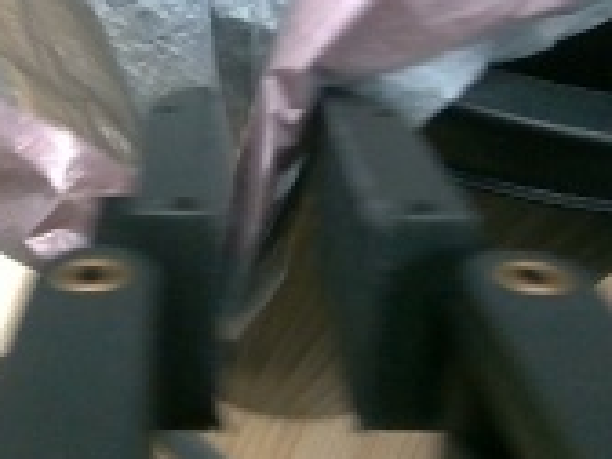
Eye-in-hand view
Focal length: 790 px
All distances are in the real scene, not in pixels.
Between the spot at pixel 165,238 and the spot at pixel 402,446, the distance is 0.29 m.
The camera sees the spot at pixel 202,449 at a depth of 0.34 m.
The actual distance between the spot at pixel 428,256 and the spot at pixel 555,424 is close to 0.03 m.
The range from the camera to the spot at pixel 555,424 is 0.06 m.
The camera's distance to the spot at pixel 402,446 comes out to 0.36 m.
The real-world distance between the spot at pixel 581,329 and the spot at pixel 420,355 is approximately 0.02 m.
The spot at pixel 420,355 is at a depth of 0.09 m.
